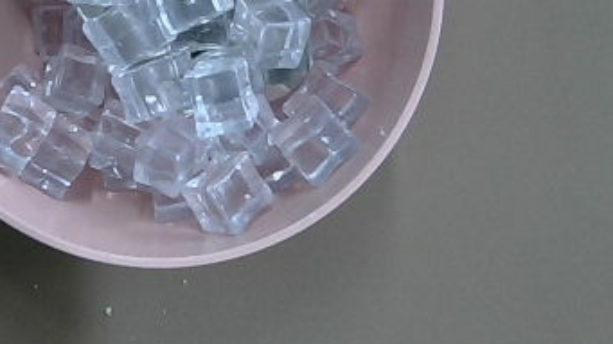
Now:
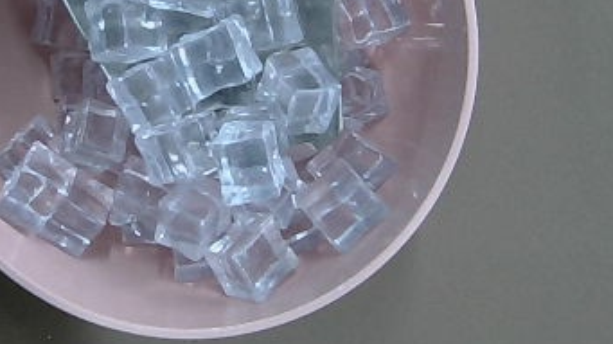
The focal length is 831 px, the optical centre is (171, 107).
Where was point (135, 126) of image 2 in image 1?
[111, 67]
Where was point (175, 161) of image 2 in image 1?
[152, 102]
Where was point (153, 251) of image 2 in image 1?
[134, 195]
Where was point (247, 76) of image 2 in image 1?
[218, 11]
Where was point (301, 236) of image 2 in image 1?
[278, 176]
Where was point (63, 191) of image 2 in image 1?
[44, 133]
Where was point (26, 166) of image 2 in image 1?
[6, 107]
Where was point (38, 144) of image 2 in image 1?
[18, 89]
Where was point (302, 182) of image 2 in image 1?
[278, 121]
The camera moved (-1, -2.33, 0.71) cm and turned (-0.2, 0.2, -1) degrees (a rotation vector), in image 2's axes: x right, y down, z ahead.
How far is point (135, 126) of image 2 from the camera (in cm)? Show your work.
Same point in image 1: (111, 67)
Lens distortion: small
Without the rotation = (111, 67) rotated by (0.2, -0.2, 1) degrees = (109, 63)
Parallax in y = 63 - 126 = -63 px
Pixels from centre = 63 - 107 = -44 px
Depth = (focal length * move down - pixels from centre * move ahead) / parallax = (831 * (-2.33) - (-44) * 0.71) / (-63) = (-1936.23 - (-31.24)) / (-63) = -1904.99 / (-63) = 30.2 cm
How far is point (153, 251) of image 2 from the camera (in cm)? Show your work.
Same point in image 1: (134, 195)
Lens distortion: small
Without the rotation = (134, 195) rotated by (0.2, -0.2, 1) degrees = (130, 191)
Parallax in y = 191 - 251 = -60 px
Pixels from centre = 191 - 107 = 84 px
Depth = (focal length * move down - pixels from centre * move ahead) / parallax = (831 * (-2.33) - 84 * 0.71) / (-60) = (-1936.23 - 59.64) / (-60) = -1995.87 / (-60) = 33.3 cm
